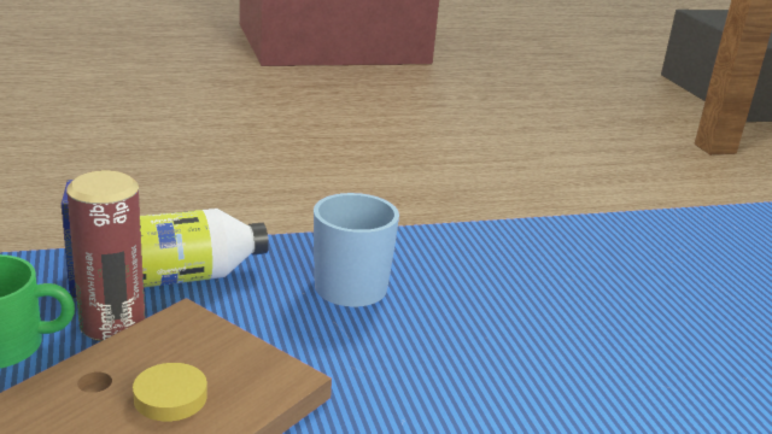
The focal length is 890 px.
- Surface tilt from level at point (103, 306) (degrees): 90
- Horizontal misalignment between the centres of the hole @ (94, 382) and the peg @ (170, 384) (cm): 6
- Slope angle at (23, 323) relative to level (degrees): 89
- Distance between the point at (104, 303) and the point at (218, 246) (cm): 12
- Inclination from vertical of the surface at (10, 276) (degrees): 0
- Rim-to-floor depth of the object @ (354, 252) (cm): 7
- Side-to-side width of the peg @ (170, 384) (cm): 5
